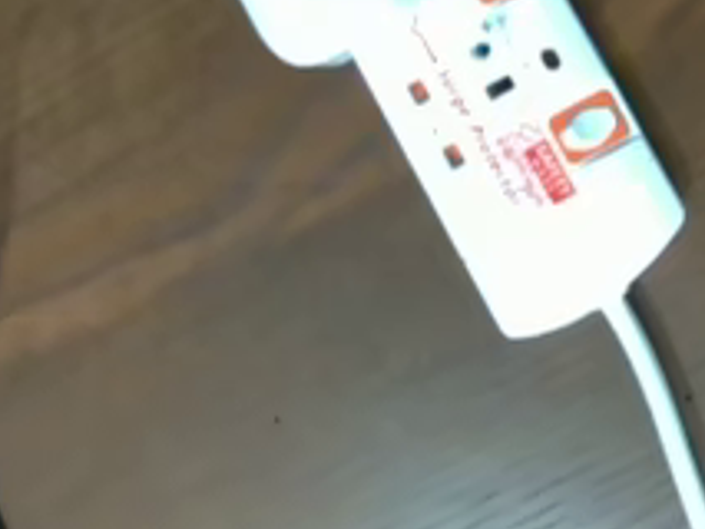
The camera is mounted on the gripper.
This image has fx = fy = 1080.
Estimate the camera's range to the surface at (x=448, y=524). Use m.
Maybe 0.363m.
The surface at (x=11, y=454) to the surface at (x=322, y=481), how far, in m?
Close to 0.117m.
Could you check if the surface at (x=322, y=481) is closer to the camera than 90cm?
yes
